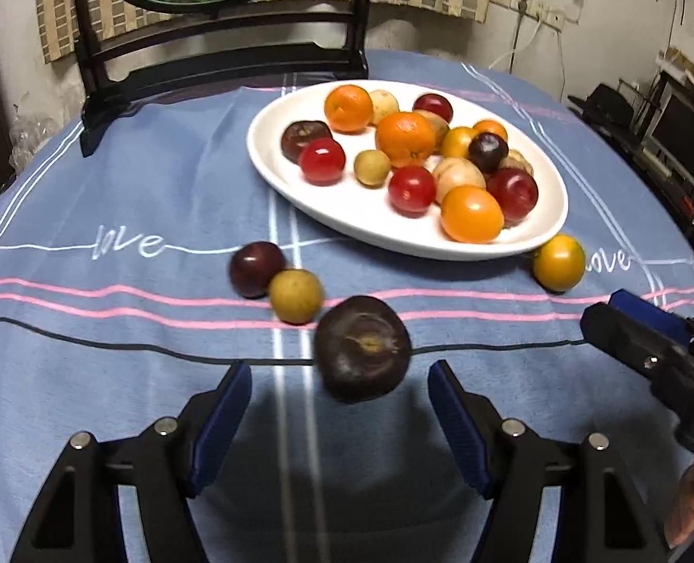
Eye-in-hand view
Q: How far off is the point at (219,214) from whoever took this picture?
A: About 194 millimeters
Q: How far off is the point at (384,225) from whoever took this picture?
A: About 194 millimeters
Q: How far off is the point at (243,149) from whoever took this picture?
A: About 234 millimeters
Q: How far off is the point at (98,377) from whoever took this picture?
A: About 124 millimeters
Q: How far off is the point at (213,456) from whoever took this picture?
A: About 73 millimeters
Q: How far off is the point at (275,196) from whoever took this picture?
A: About 203 millimeters
